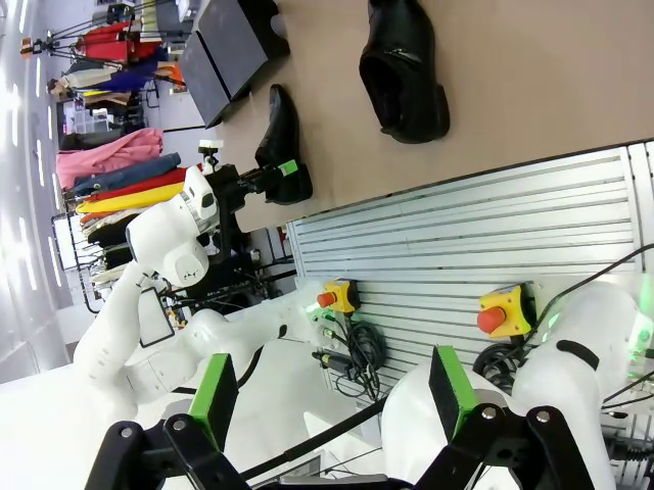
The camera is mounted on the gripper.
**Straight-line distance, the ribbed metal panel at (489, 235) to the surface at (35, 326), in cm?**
469.2

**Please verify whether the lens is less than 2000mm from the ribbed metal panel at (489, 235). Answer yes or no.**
yes

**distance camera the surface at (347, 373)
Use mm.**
1066

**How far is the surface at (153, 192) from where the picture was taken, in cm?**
194.0

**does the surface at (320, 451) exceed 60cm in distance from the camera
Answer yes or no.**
yes

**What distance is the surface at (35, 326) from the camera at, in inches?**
131.0

